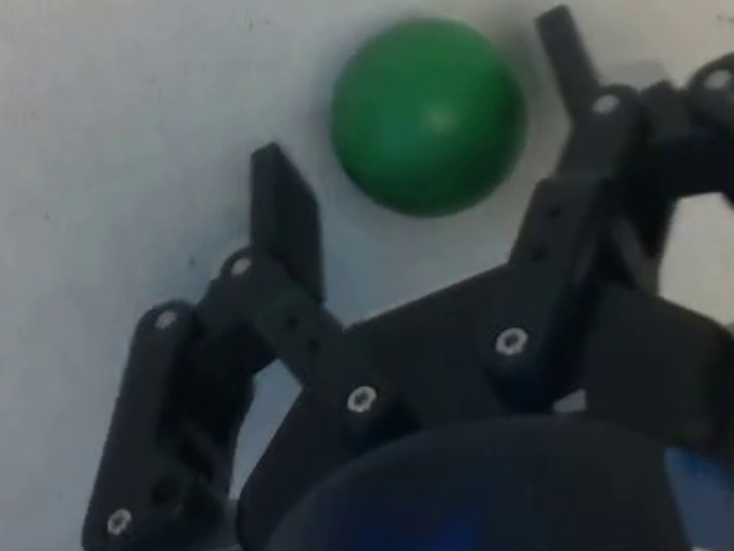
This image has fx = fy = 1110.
What's the minimum gripper opening that fits around the ball?
(A) 0.067 m
(B) 0.042 m
(B) 0.042 m
what is distance of the ball to the camera
(A) 0.489 m
(B) 0.109 m
(C) 0.231 m
(C) 0.231 m
